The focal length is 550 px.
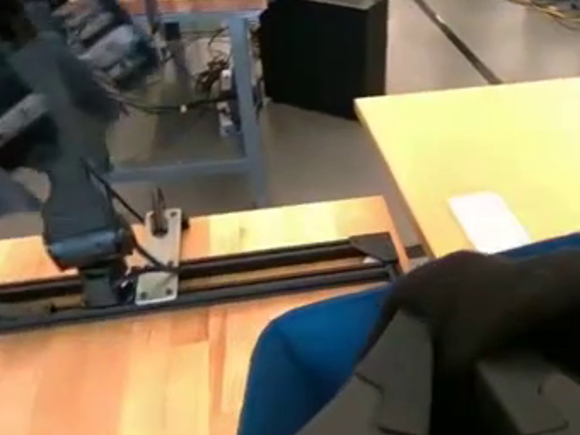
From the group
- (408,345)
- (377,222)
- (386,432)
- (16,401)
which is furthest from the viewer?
(377,222)

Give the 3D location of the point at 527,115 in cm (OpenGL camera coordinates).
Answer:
(49.1, 21.2, -108.9)

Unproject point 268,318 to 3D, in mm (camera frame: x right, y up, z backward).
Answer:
(-25, -134, -744)

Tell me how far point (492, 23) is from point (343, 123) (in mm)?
1697

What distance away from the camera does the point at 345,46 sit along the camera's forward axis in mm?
2738

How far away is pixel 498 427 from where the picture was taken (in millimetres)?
63

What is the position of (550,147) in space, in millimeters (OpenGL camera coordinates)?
(488, 133, -983)

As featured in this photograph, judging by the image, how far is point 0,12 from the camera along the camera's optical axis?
1.171 ft

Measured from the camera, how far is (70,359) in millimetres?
726

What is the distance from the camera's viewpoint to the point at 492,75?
3080 mm

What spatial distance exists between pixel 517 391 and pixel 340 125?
282.7 cm

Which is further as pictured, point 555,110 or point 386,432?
point 555,110

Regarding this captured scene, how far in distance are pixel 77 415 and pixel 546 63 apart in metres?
3.280

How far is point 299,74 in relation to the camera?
2.983 m

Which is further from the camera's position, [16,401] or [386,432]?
[16,401]

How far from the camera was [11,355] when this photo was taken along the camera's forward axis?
74.4 centimetres

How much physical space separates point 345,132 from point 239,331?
7.094ft

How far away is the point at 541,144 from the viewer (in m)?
0.996

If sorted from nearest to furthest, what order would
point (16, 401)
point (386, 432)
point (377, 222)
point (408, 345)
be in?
point (386, 432)
point (408, 345)
point (16, 401)
point (377, 222)

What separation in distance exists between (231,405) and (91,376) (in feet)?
0.601

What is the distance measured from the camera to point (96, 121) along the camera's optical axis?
370 millimetres

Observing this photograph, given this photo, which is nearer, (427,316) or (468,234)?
(427,316)

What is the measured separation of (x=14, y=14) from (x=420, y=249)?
59.7 cm
